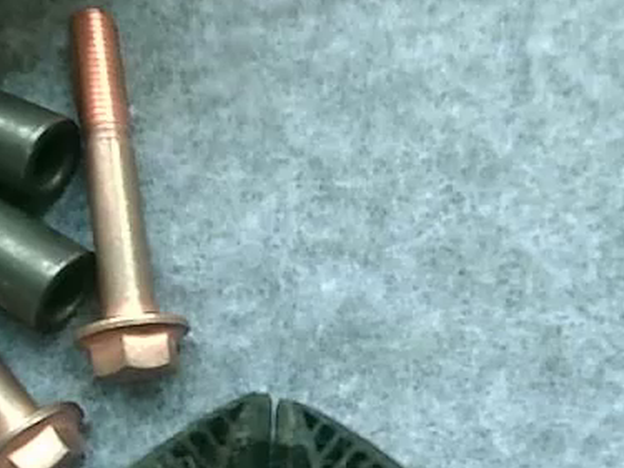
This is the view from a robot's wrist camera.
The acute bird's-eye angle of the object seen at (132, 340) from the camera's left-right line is 74°.
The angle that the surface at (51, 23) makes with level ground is 0°.
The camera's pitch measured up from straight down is 13°.
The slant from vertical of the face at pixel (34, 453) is 78°.
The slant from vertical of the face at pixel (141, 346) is 70°.
